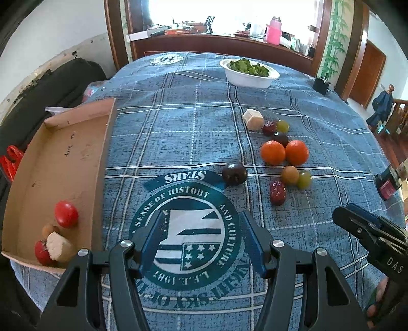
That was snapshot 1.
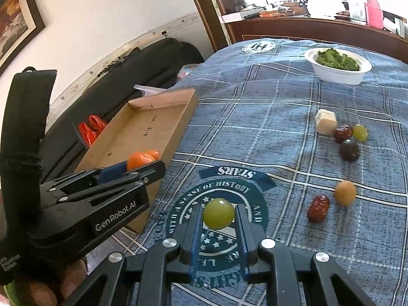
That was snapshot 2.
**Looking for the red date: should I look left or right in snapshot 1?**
right

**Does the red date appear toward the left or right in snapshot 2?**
right

